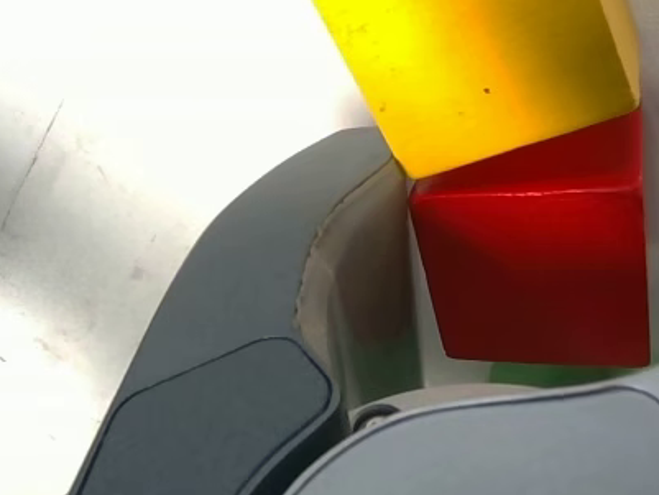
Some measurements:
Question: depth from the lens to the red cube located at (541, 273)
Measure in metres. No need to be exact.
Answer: 0.11 m

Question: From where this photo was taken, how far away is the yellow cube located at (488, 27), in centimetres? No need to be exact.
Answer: 9 cm

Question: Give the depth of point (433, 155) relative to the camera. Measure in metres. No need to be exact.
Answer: 0.11 m

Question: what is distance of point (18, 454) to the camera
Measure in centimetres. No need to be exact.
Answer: 34 cm

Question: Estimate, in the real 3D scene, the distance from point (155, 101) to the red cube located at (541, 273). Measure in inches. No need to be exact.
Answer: 5 in

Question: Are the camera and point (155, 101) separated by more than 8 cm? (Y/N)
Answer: Y

